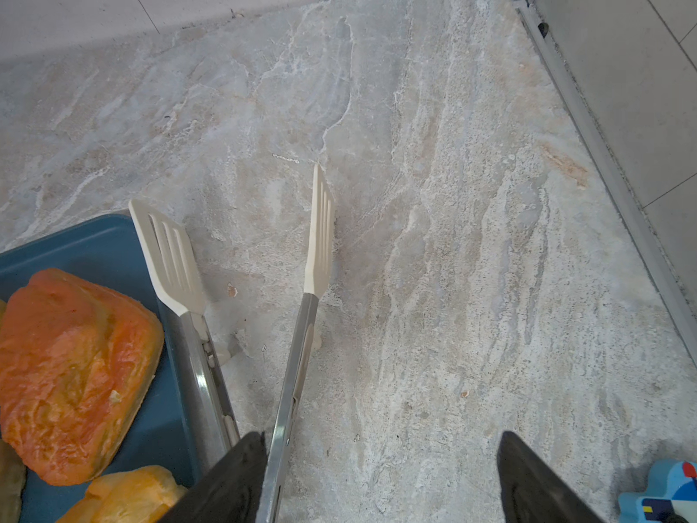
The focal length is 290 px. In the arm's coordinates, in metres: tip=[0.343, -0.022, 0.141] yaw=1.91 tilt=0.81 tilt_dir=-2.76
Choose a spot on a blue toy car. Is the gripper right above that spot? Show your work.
Blue toy car: pixel (690, 498)
Going straight down, the gripper lands at: (378, 419)
Gap right in the picture ~ 0.194 m
Gap up in the picture ~ -0.041 m
Picture right, in the arm's axes = (cos(yaw), sin(yaw)) = (cos(1.91), sin(1.91)) = (-0.333, 0.943)
Picture up, in the arm's axes = (-sin(yaw), cos(yaw)) = (-0.943, -0.333)
Move = gap right * picture right + gap up * picture up = 0.194 * (-0.333, 0.943) + (-0.041) * (-0.943, -0.333) = (-0.026, 0.197) m
Goal = tip + move = (0.343, -0.022) + (-0.026, 0.197) = (0.317, 0.175) m
Distance to move = sqrt((-0.026)**2 + 0.197**2) = 0.199 m
Lined up (within 0.02 m)? 0.199 >= 0.02, so no
